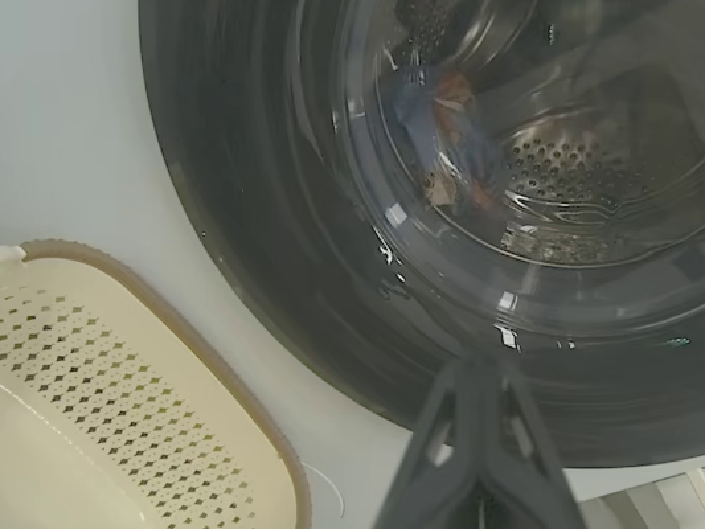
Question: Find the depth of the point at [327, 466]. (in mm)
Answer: 553 mm.

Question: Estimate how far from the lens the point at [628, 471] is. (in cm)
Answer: 45.6 cm.

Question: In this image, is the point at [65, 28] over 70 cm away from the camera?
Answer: No.

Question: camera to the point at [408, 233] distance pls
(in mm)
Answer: 434 mm.

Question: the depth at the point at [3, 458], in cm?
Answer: 51.3 cm.

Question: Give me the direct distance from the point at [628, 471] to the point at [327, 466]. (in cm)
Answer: 24.5 cm.

